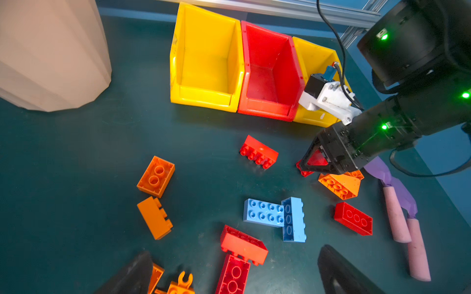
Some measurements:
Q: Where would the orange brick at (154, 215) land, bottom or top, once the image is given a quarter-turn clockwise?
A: Top.
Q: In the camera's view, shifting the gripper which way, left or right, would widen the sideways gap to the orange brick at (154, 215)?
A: Right.
